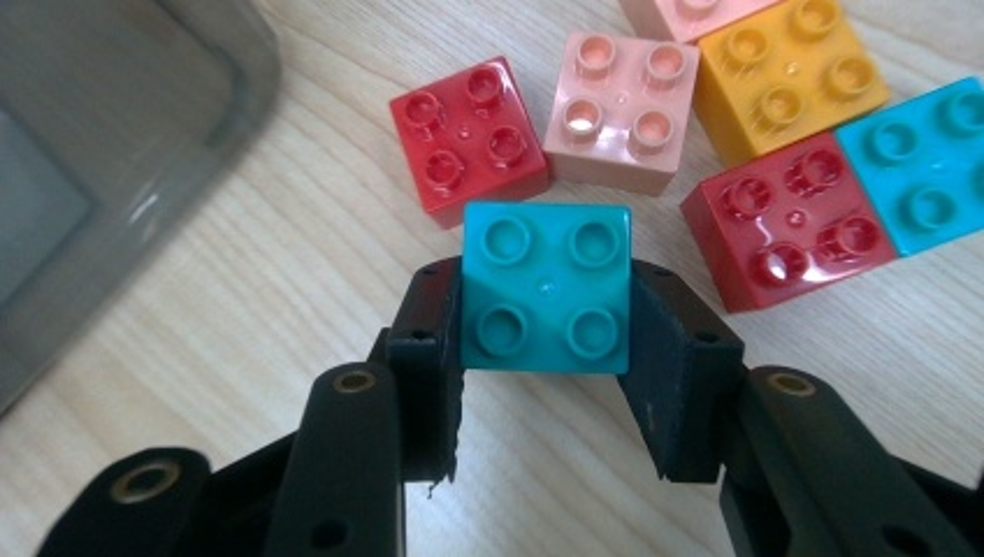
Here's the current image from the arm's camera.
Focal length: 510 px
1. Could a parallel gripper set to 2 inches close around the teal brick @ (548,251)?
yes
